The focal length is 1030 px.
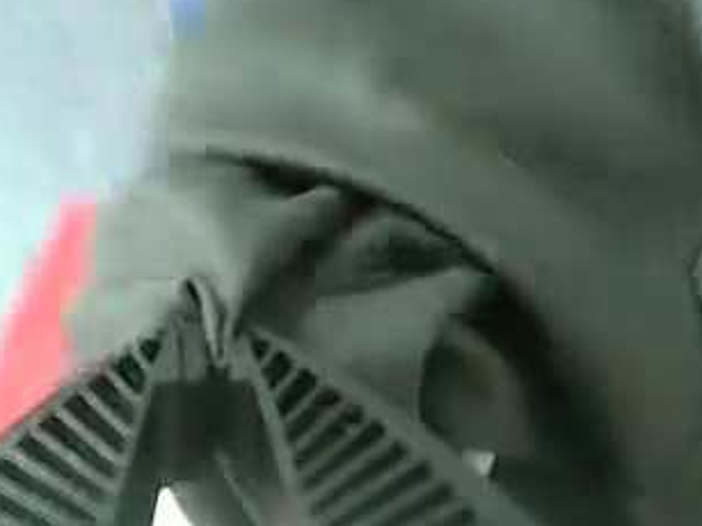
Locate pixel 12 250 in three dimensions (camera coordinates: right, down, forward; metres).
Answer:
(-0.122, -0.004, 0.366)

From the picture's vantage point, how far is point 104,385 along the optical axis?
12.1cm

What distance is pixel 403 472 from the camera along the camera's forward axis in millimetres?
104

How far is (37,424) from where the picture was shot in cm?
11.0

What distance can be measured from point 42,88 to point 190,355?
0.28 metres

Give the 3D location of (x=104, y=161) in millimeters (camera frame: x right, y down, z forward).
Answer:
(-88, -36, 360)

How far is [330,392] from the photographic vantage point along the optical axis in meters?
0.12

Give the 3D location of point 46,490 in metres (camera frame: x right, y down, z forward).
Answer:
(-0.029, 0.022, 0.100)

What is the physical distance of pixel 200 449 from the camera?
126mm

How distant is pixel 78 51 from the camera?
37.4 centimetres

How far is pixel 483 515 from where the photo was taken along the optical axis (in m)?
0.10

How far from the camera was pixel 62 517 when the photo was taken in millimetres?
96

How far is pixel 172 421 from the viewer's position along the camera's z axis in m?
0.12
